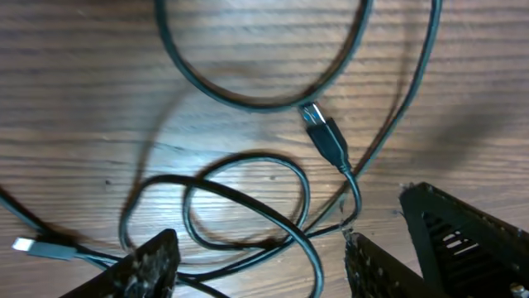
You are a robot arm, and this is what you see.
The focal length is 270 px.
hand-cam up/down offset from the tool axis to the white-tipped plug at (25, 245) ... 5 cm down
fingertip distance (the black plug at (329, 139)) ... 9 cm
the white-tipped plug at (25, 245) lateral displacement from the fingertips ... 14 cm left
